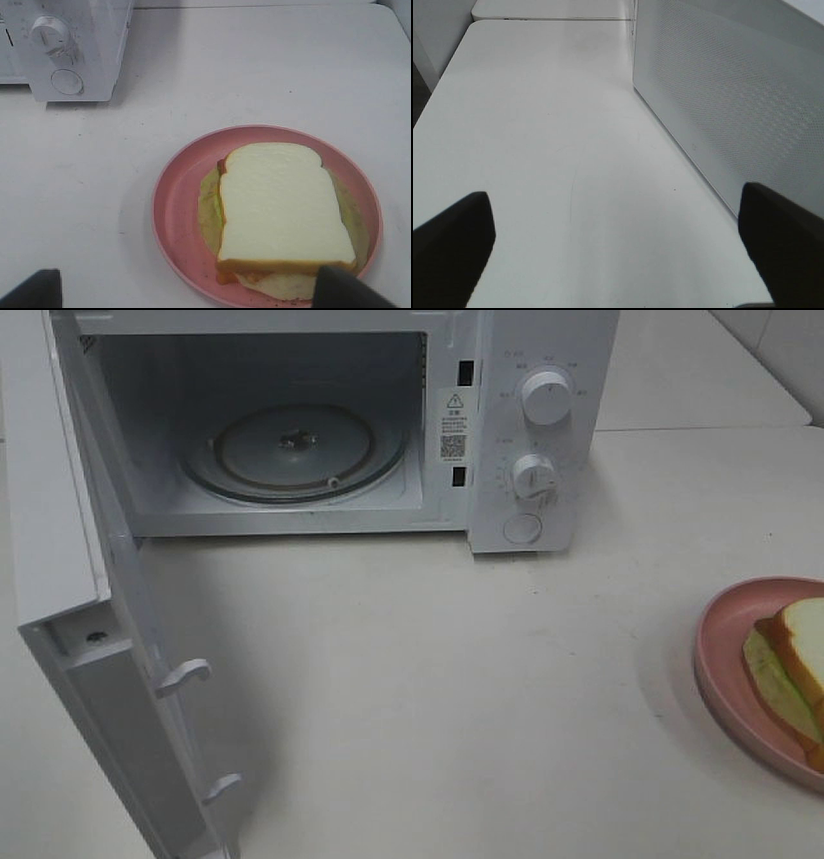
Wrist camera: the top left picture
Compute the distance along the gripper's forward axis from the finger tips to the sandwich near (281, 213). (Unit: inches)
Looking down the gripper's axis, the fingertips are behind the sandwich near (281, 213) by 9.1 in.
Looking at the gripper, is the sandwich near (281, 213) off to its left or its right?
The sandwich near (281, 213) lies to the gripper's right.
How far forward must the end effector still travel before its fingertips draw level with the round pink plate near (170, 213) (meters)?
Looking down the gripper's axis, the fingertips are behind the round pink plate near (170, 213) by 0.287 m.
